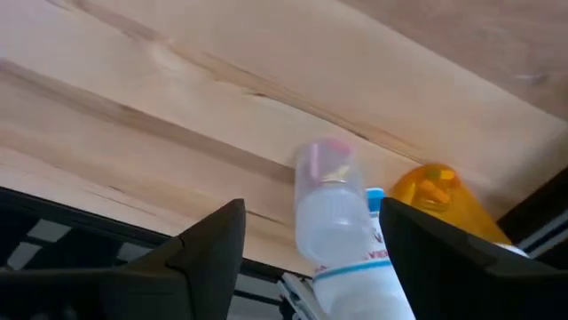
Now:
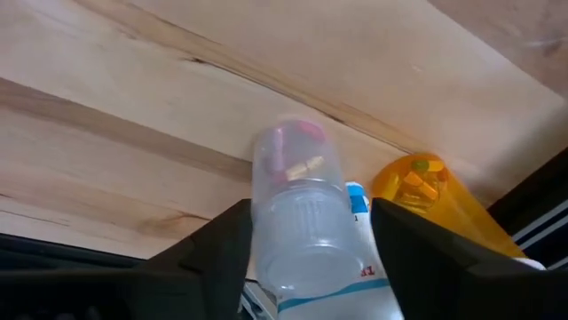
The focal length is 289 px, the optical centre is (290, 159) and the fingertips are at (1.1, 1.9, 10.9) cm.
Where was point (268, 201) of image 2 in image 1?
[307, 192]
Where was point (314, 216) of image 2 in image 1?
[341, 203]
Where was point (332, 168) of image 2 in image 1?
[357, 172]
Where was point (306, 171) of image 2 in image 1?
[335, 175]
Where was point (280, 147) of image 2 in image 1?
[315, 157]
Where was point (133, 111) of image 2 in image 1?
[212, 129]
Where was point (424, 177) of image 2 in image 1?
[438, 184]
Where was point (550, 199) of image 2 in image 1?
[552, 210]
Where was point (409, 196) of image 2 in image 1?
[425, 199]
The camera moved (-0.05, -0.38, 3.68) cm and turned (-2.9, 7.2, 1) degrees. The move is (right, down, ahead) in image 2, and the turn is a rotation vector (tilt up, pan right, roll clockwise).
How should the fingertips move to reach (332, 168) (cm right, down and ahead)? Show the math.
In image 1: (357, 172)
Lens distortion: small
With the camera's turn undone = (357, 172) rotated by (2.9, -7.2, -1) degrees = (320, 156)
Disparity in x = 320 - 332 = -12 px
Pixels from centre = 320 - 290 = 30 px
Depth = (focal length × move right - pixels from centre × move ahead) / disparity = (289 × (-0.05) - 30 × 3.68) / (-12) = (-14.45 - 110.4) / (-12) = -124.85 / (-12) = 10.4 cm
Right of the camera = (x - centre x) × depth / focal length = (332 - 290) × 10.4 / 289 = 1.5 cm
Down from the camera = (y - centre y) × depth / focal length = (168 - 159) × 10.4 / 289 = 0.3 cm
Offset = (right, down, depth) - fingertips = (1.5, 0.3, 10.4) - (1.1, 1.9, 10.9) = (0.4, -1.6, -0.5) cm
If I closed now, would that point be between the fingertips? maybe
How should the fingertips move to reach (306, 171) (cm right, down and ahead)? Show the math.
In image 1: (335, 175)
Lens distortion: small
With the camera's turn undone = (335, 175) rotated by (2.9, -7.2, -1) degrees = (298, 160)
Disparity in y = 160 - 171 = -11 px
Pixels from centre = 160 - 159 = 1 px
Depth = (focal length × move down - pixels from centre × move ahead) / disparity = (289 × (-0.38) - 1 × 3.68) / (-11) = (-109.82 - 3.68) / (-11) = -113.5 / (-11) = 10.3 cm
Right of the camera = (x - centre x) × depth / focal length = (306 - 290) × 10.3 / 289 = 0.6 cm
Down from the camera = (y - centre y) × depth / focal length = (171 - 159) × 10.3 / 289 = 0.4 cm
Offset = (right, down, depth) - fingertips = (0.6, 0.4, 10.3) - (1.1, 1.9, 10.9) = (-0.5, -1.5, -0.6) cm
If I closed now, would that point be between the fingertips? maybe
